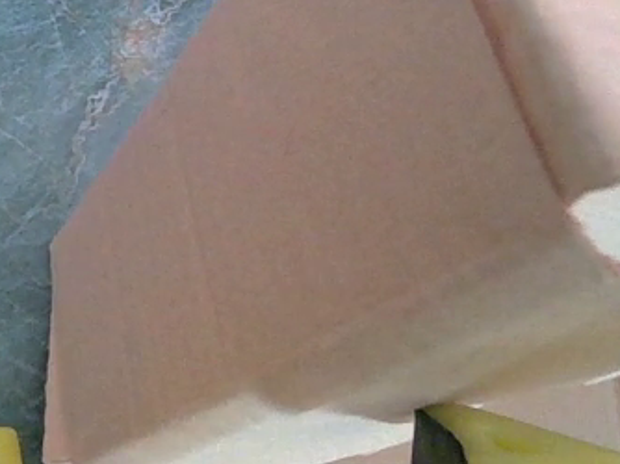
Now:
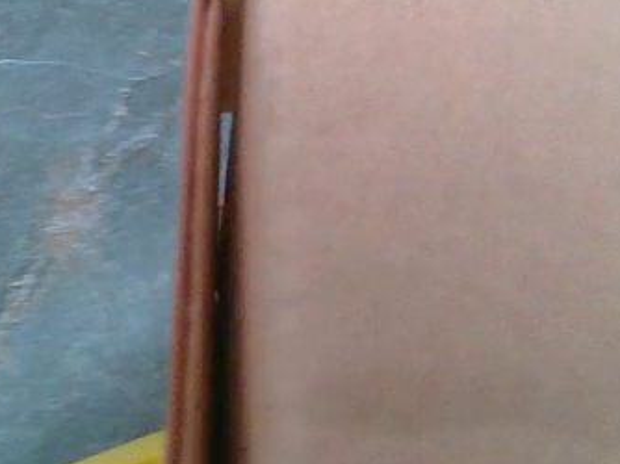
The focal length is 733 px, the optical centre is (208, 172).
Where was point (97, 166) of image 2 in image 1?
[162, 3]
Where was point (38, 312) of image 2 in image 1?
[112, 124]
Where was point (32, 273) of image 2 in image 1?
[107, 90]
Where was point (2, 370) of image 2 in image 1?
[82, 170]
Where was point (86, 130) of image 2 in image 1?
out of view
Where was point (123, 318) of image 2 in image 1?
hidden
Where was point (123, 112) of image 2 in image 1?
out of view
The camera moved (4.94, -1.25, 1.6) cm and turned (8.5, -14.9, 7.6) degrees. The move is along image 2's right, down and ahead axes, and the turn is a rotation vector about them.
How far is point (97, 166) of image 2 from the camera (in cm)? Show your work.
Same point in image 1: (162, 3)
Lens distortion: small
Corrected for the turn = (162, 3) rotated by (-8.5, 14.9, -7.6) degrees = (338, 108)
Shift in x = 338 - 97 = 241 px
Pixels from centre = 338 - 208 = 130 px
Depth = (focal length · move right - pixels from centre · move ahead) / shift = (733 · 4.94 - 130 · 1.6) / 241 = (3621.02 - 208) / 241 = 3413.02 / 241 = 14.2 cm
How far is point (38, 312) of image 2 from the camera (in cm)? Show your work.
Same point in image 1: (112, 124)
Lens distortion: small
Corrected for the turn = (112, 124) rotated by (-8.5, 14.9, -7.6) degrees = (305, 234)
Shift in x = 305 - 38 = 267 px
Pixels from centre = 305 - 208 = 97 px
Depth = (focal length · move right - pixels from centre · move ahead) / shift = (733 · 4.94 - 97 · 1.6) / 267 = (3621.02 - 155.2) / 267 = 3465.82 / 267 = 13.0 cm
